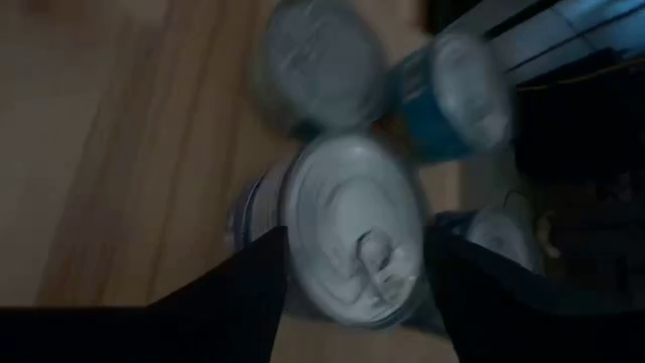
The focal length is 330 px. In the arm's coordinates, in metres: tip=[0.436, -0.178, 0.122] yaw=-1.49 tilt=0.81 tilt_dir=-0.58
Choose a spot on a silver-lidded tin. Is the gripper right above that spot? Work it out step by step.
Silver-lidded tin: pixel (341, 195)
Spot straight below the gripper: (309, 244)
Error right in the image ≈ 0.015 m
Error up in the image ≈ 0.022 m
Image right, in the arm's axes = (cos(yaw), sin(yaw)) = (cos(-1.49), sin(-1.49)) = (0.081, -0.997)
Image up, in the arm's axes = (-sin(yaw), cos(yaw)) = (0.997, 0.081)
Move = error right × image right + error up × image up = 0.015 × (0.081, -0.997) + 0.022 × (0.997, 0.081) = (0.023, -0.013) m
Target = tip + move = (0.436, -0.178) + (0.023, -0.013) = (0.459, -0.191) m
Length of the move = √(0.023² + (-0.013)²) = 0.026 m
Lined up (within 0.02 m)? 0.026 ≥ 0.02, so no
